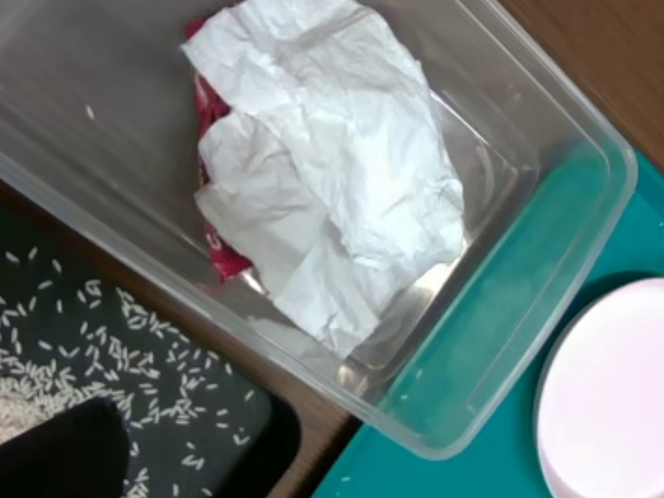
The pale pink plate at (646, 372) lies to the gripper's right.
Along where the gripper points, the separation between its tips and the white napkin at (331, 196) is 20.7 cm.
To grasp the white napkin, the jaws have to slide left.
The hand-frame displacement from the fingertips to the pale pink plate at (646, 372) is 16.7 cm right, 22.5 cm down and 27.9 cm forward.
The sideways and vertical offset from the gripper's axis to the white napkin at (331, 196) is 4.4 cm left and 5.2 cm down.
